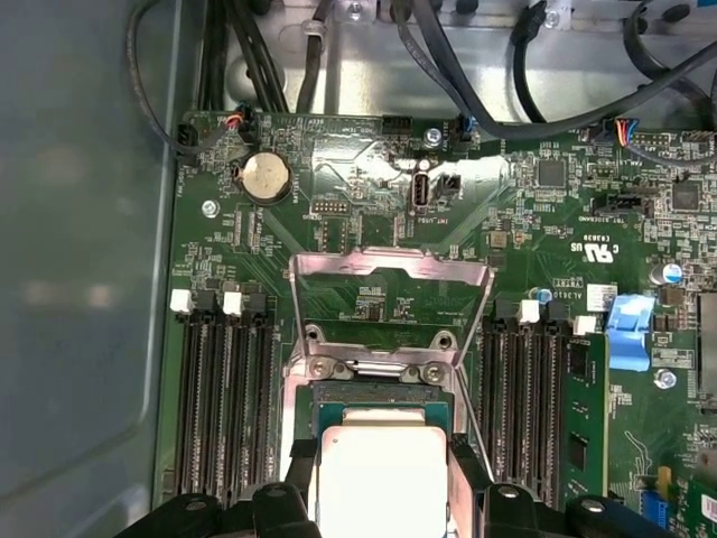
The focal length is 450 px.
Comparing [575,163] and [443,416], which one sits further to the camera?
[575,163]

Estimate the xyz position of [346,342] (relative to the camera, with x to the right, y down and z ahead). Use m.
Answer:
(-0.004, 0.029, 0.187)

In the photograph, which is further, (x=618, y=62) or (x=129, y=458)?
(x=618, y=62)

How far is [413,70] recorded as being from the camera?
0.209 metres

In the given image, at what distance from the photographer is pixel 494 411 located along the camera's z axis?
0.594 ft

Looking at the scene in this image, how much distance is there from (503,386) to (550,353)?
0.023 metres

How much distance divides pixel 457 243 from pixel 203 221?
4.30 inches

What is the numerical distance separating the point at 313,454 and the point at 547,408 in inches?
3.97

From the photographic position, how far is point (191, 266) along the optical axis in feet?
0.622

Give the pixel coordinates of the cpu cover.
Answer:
[392, 260]

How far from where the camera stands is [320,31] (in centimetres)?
20.8

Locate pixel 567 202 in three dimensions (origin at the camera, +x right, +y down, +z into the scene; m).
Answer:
(0.091, -0.031, 0.190)

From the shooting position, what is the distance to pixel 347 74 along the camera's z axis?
21.0cm

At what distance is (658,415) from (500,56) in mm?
173

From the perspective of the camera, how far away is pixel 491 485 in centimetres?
11.0

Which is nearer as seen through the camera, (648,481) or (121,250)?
(121,250)

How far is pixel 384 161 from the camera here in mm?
192

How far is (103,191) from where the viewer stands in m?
0.144
